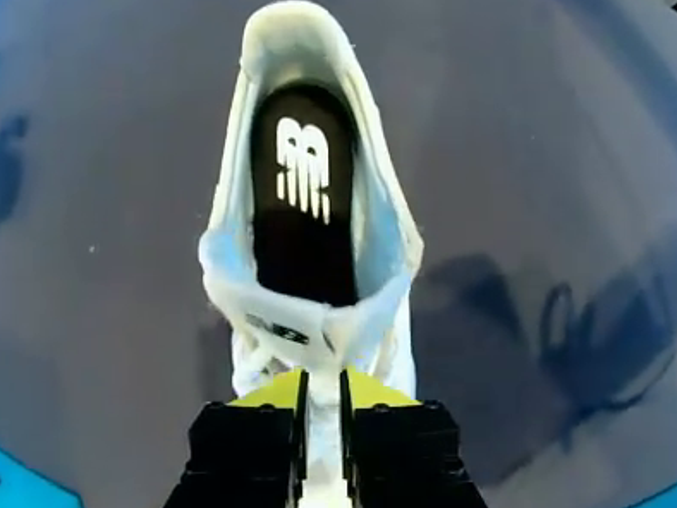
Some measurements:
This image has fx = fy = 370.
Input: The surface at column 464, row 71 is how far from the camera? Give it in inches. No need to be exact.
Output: about 10 in
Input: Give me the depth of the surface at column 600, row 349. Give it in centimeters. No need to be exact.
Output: about 24 cm
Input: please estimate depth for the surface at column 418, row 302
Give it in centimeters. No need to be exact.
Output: about 24 cm
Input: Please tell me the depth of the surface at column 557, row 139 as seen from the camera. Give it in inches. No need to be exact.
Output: about 10 in
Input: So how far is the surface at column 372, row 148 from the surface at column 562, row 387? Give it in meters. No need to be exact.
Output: about 0.24 m
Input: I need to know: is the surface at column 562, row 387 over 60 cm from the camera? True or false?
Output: false
